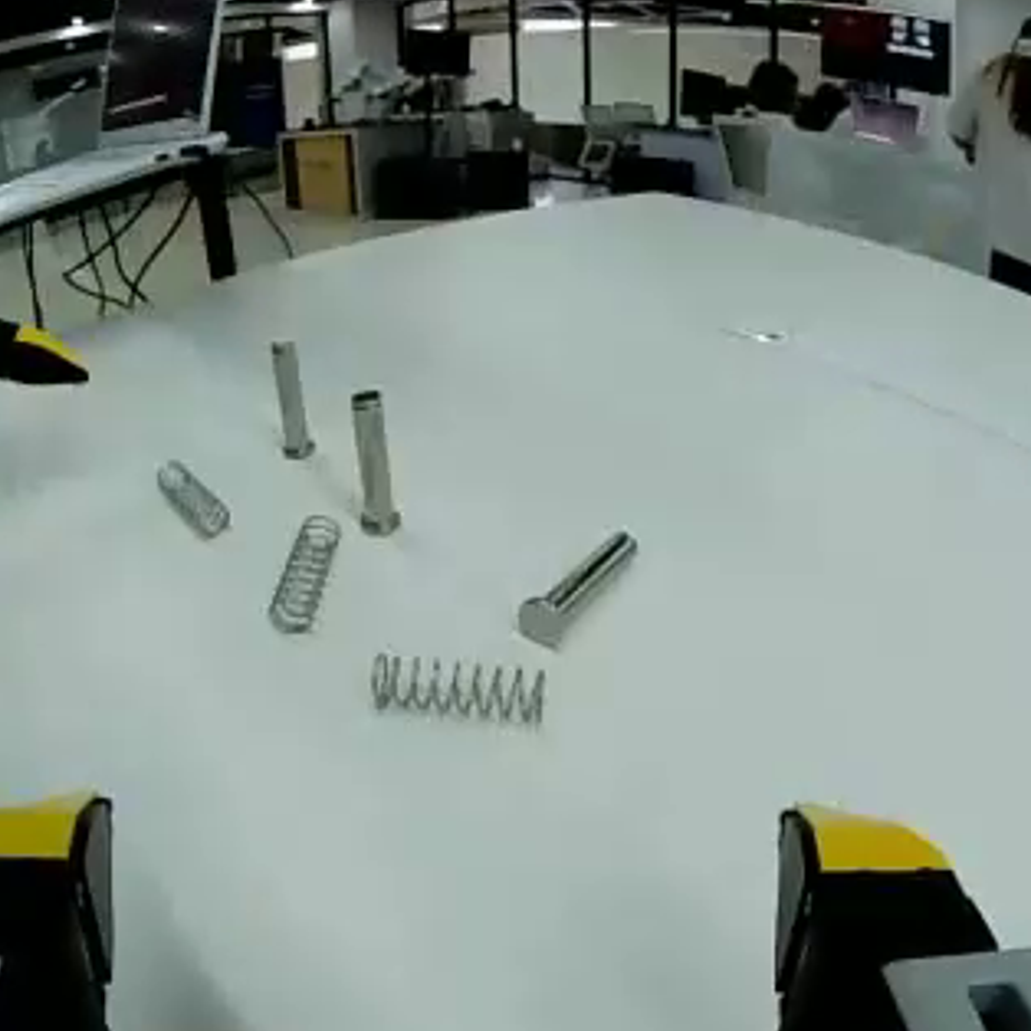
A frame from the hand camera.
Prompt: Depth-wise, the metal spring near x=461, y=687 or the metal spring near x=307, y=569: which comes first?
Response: the metal spring near x=461, y=687

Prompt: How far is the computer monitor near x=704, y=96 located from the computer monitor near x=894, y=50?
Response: 204.0cm

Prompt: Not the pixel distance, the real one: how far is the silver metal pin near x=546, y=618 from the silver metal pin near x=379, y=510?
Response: 9.0cm

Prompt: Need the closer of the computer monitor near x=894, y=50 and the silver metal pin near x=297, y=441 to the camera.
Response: the silver metal pin

